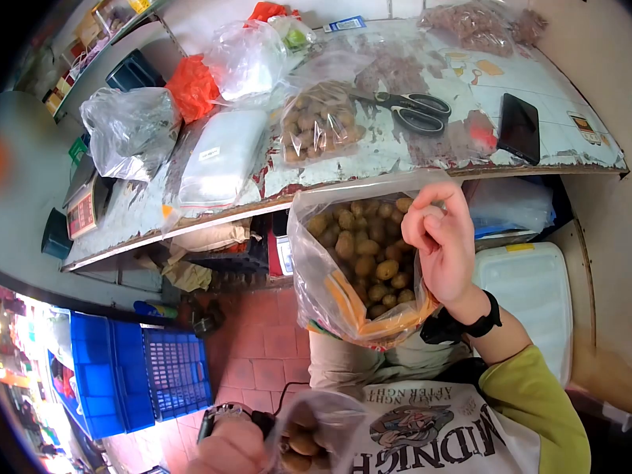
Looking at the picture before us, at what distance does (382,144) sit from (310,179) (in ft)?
0.38

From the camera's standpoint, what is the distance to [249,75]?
40.8 centimetres

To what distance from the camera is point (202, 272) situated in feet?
3.60

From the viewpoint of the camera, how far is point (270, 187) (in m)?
0.34

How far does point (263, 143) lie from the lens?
1.211 ft

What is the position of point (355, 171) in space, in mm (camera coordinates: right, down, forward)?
(52, -87, 311)

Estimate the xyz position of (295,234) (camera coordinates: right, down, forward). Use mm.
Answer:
(-23, -2, 263)

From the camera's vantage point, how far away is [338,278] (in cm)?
26.4

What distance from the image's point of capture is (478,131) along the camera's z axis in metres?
0.29

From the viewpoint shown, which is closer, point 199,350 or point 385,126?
point 385,126

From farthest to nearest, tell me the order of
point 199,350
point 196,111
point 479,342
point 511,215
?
point 199,350 → point 511,215 → point 196,111 → point 479,342

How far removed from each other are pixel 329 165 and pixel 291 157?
0.05m

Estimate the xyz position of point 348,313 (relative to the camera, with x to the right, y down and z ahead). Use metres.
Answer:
(0.034, 0.081, 0.247)

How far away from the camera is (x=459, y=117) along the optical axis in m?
0.30

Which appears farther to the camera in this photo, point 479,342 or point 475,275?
point 475,275

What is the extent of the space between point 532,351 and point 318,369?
1.293ft

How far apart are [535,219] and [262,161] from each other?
69.7 centimetres

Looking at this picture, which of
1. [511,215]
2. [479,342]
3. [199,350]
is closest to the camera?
[479,342]

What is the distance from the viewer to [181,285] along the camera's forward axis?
3.520 feet

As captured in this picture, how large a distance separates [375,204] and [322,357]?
31.6cm

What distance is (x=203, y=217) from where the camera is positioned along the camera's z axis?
13.92 inches

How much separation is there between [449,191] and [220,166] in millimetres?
314
